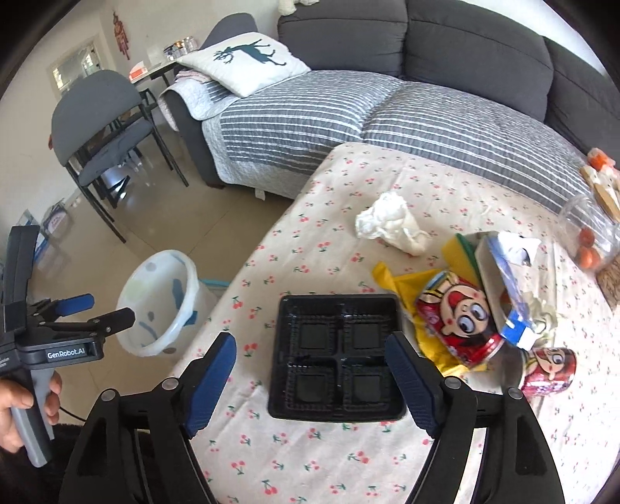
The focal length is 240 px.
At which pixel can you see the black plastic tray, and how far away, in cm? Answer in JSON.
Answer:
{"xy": [336, 355], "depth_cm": 22.0}

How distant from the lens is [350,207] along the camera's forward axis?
329 mm

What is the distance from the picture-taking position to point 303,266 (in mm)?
288

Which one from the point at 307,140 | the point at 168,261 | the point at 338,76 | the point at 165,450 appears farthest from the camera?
the point at 338,76

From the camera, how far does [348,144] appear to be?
42.3 centimetres

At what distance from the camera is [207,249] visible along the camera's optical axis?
780mm

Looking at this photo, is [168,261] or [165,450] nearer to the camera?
[165,450]

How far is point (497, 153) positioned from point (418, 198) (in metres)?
0.228

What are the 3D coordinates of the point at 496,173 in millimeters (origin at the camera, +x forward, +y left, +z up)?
(320, -347, 186)

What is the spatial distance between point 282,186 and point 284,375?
1.974 feet

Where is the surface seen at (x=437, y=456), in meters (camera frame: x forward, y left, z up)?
(0.042, -0.033, -0.048)

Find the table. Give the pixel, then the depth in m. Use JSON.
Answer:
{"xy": [310, 461], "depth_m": 0.167}

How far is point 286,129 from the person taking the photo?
0.509 metres

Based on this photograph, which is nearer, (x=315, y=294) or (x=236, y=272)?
(x=315, y=294)

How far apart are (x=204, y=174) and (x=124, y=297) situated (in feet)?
2.498

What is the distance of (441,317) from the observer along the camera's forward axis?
0.179 m

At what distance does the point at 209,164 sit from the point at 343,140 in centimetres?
62.1

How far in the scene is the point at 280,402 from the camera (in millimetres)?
187

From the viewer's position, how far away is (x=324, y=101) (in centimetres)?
46.7
